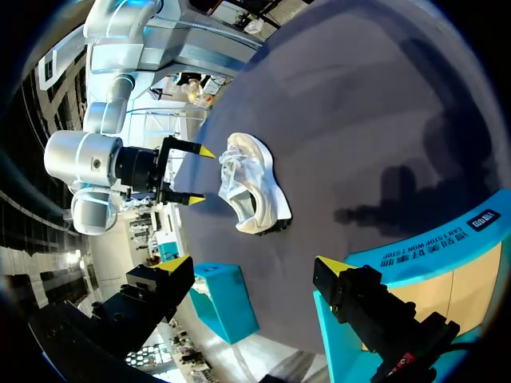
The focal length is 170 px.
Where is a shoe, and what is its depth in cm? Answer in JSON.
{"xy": [249, 187], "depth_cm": 35.5}
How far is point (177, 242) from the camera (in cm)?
151.0
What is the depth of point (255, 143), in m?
0.405
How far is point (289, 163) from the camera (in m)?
0.380
